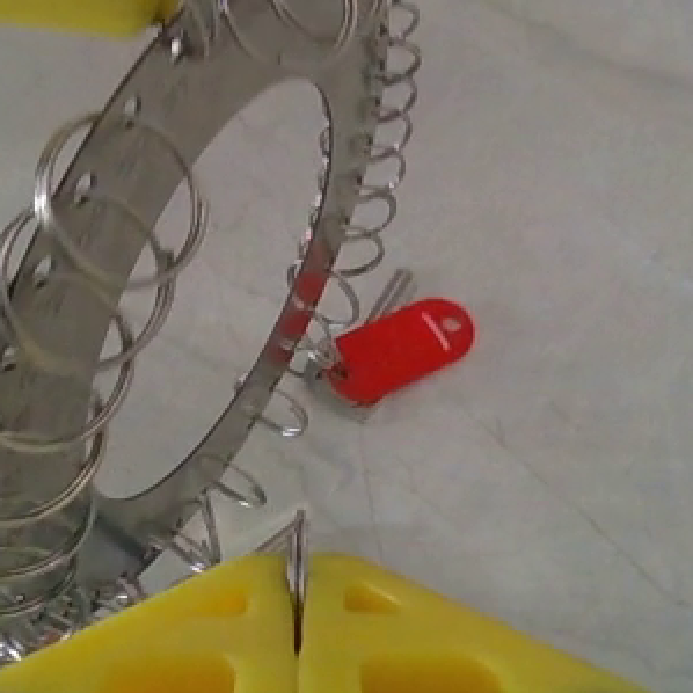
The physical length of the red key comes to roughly 0.05 metres.
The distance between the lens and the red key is 0.26 metres.
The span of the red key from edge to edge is 0.02 metres.
